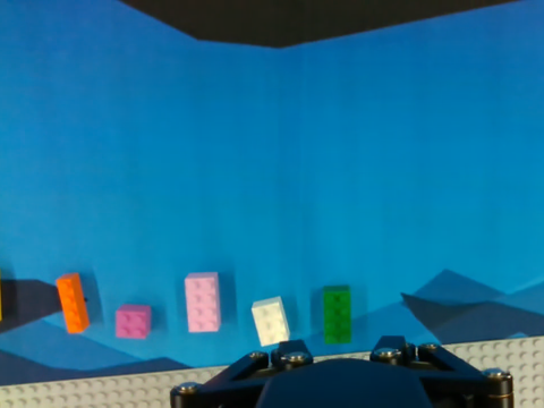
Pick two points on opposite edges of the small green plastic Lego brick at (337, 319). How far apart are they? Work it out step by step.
Physical size ≈ 3.3 cm
Opposite edges: (337, 286), (337, 342)
Size in pixels = 342 − 286 = 56 px
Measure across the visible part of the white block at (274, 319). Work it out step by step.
Physical size ≈ 1.7 cm
Opposite edges: (256, 325), (286, 317)
Size in pixels = √((286 − 256)² + (325 − 317)²) = 31 px
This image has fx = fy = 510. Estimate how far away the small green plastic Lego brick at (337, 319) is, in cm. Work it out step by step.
Depth = focal length × physical size ÷ size in pixels = 510 × 3.3 ÷ 56 = 30.1 cm
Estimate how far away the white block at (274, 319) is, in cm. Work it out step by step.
Depth = focal length × physical size ÷ size in pixels = 510 × 1.7 ÷ 31 = 28.0 cm
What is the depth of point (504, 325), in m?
0.311
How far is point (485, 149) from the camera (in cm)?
28.8
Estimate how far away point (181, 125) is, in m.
0.279
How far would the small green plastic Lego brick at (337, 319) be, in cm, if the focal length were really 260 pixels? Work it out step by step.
Depth = focal length × physical size ÷ size in pixels = 260 × 3.3 ÷ 56 = 15.3 cm
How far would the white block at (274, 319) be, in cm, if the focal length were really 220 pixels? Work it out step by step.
Depth = focal length × physical size ÷ size in pixels = 220 × 1.7 ÷ 31 = 12.1 cm
